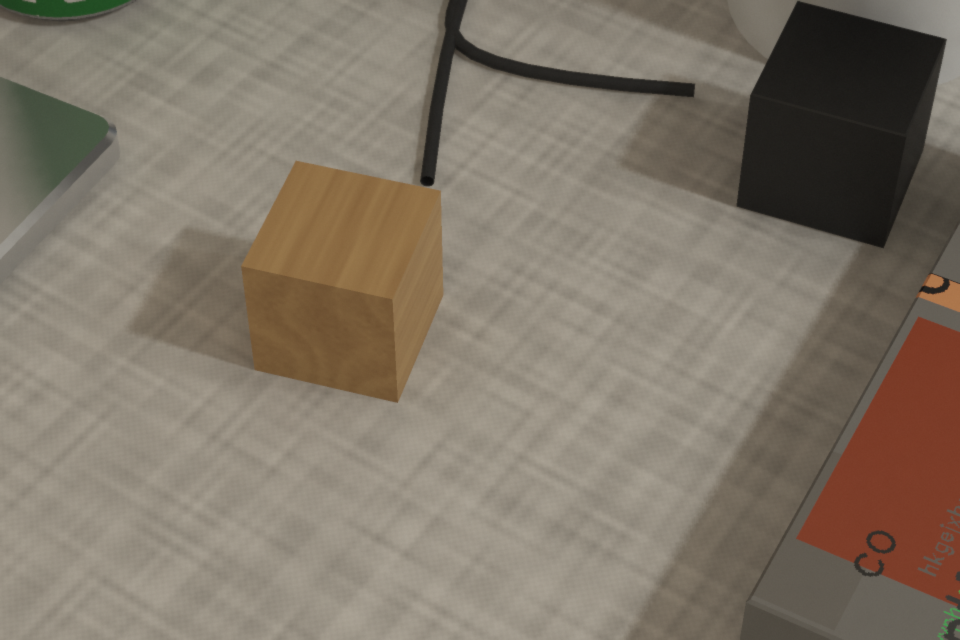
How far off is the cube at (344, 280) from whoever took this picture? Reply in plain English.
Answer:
Depth: 20.5 inches.
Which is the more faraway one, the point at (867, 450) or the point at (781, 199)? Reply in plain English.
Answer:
The point at (781, 199), it's more distant.
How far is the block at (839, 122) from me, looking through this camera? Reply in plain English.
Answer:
Looks like 22.0 inches.
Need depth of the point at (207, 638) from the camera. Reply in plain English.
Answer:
Close to 19.6 inches.
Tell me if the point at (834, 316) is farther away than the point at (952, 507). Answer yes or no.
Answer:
yes
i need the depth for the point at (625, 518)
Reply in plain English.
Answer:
Roughly 20.5 inches.
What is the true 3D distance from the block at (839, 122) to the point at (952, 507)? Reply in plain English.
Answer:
I'd say 4.9 inches.
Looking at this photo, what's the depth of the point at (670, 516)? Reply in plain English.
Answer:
Somewhere near 20.5 inches.
